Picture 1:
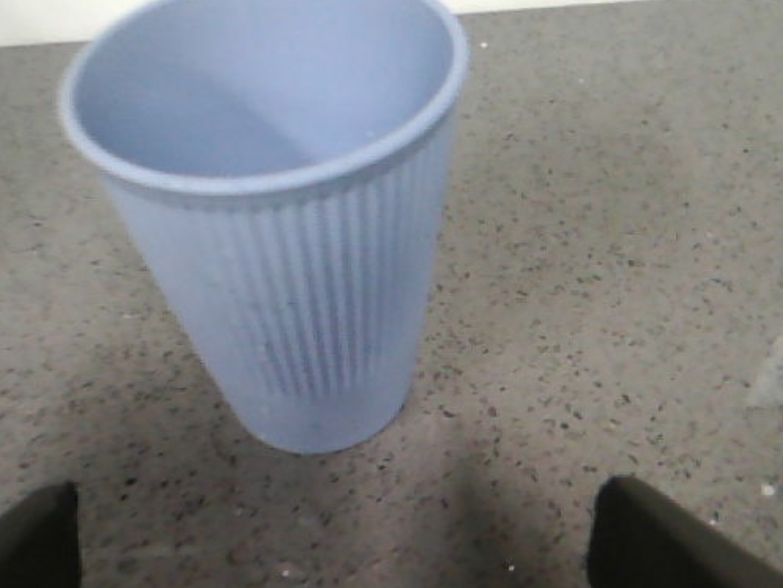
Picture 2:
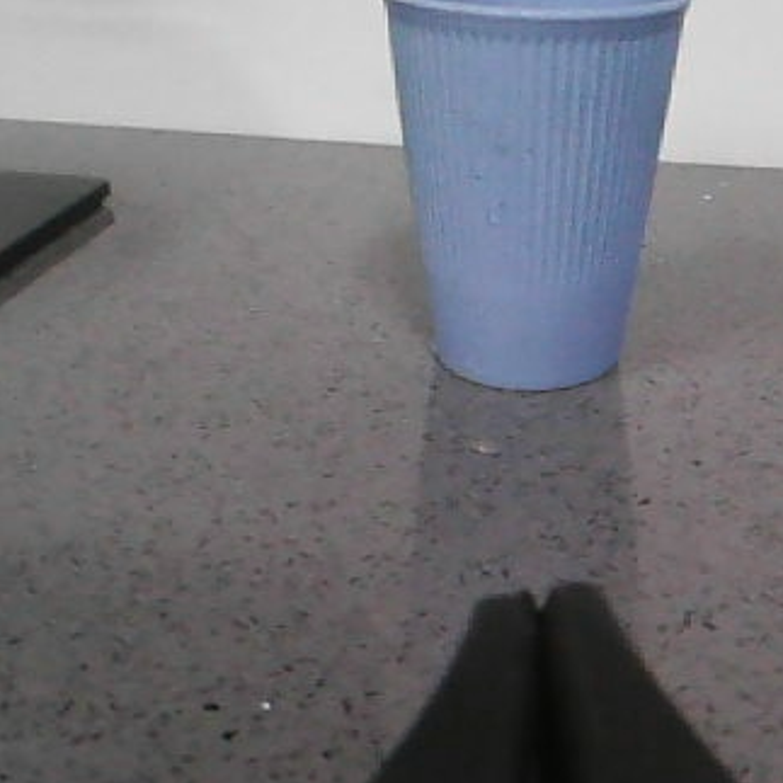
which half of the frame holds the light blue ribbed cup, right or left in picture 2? Right.
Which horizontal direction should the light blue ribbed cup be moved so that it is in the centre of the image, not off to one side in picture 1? Right.
